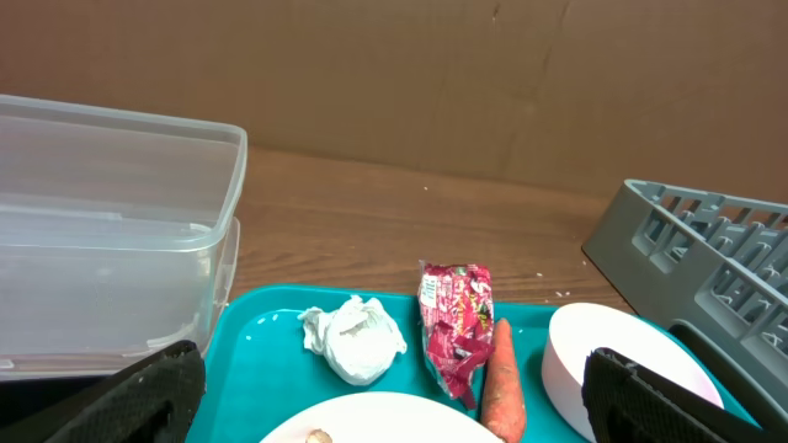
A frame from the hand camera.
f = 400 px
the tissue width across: 5.8 cm
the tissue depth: 27.8 cm
